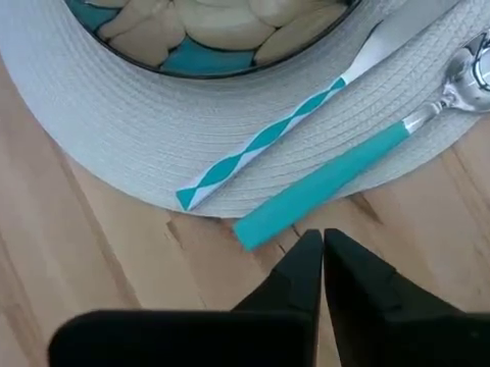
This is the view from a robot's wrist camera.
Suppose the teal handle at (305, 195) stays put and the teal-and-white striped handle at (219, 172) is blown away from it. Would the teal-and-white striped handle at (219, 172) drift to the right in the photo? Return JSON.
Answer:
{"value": "no"}
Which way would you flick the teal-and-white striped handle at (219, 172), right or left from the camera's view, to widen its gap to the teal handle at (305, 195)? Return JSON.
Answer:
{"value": "left"}
